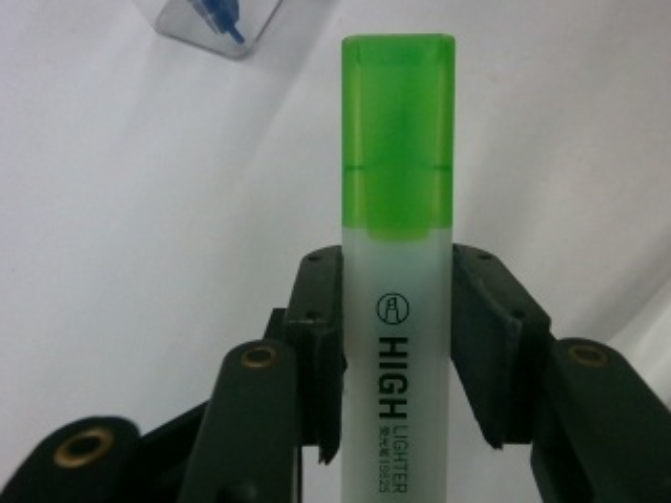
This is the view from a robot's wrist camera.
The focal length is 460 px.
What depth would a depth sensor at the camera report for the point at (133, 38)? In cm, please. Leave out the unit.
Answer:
23.6
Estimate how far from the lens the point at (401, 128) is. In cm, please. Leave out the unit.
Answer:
7.7
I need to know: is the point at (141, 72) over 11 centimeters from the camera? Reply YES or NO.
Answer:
YES
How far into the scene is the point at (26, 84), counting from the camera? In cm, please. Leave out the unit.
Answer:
24.2
